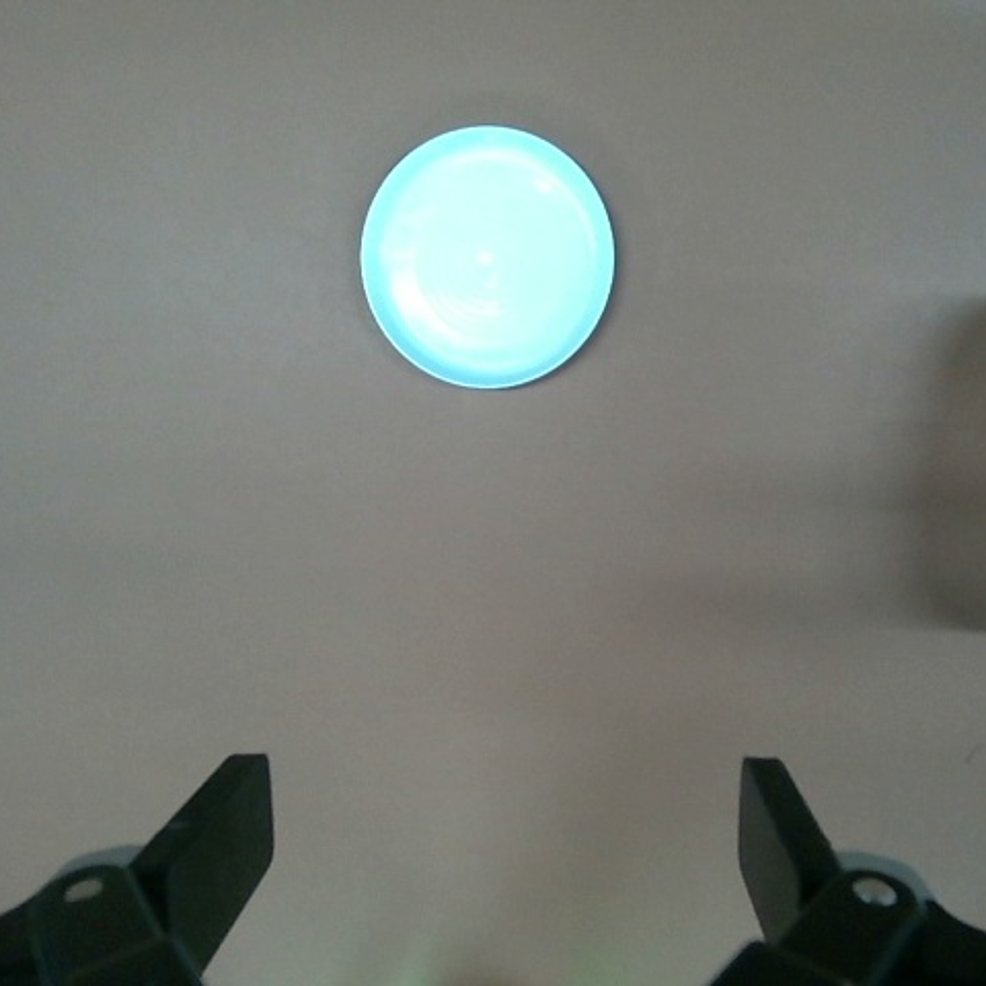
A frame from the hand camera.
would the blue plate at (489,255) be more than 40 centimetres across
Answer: No
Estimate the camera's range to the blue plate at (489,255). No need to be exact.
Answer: 58 centimetres
